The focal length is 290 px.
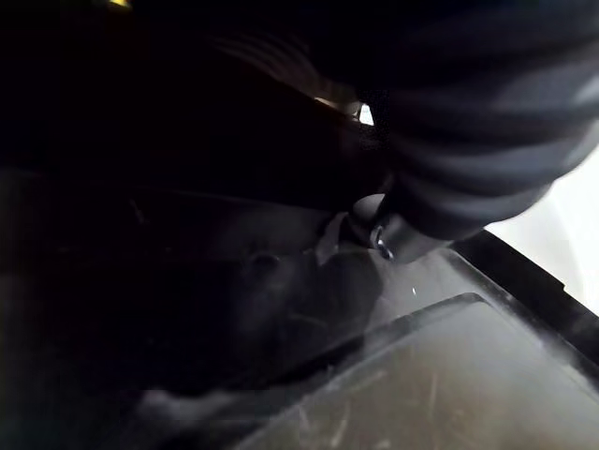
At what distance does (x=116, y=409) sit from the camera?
2.52 inches

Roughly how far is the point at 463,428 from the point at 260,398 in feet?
0.243

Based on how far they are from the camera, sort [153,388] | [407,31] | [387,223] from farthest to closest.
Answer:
1. [387,223]
2. [153,388]
3. [407,31]

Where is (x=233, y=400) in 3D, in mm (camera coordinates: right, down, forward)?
(-19, 41, 76)

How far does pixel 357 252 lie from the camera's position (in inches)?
5.07

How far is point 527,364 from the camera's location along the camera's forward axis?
0.146m

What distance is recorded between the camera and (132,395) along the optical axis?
0.220 ft

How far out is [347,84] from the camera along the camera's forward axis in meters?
0.064

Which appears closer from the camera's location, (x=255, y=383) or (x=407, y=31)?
(x=407, y=31)

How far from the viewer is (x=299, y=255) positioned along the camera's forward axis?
11.5 cm

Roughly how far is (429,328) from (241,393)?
0.086 metres

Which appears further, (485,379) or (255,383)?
(485,379)

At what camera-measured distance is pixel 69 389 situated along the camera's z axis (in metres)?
0.062

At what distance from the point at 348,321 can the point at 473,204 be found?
0.059m

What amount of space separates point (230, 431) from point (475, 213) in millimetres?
78

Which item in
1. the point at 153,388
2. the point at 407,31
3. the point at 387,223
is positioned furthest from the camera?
the point at 387,223

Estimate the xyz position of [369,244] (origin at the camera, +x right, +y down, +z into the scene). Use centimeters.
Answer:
(2.6, 0.1, 11.8)

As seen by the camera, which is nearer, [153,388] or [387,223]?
[153,388]

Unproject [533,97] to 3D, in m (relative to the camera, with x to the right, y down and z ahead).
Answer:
(0.035, -0.022, 0.045)

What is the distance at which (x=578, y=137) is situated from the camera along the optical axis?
0.051m

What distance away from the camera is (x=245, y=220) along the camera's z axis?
105 millimetres
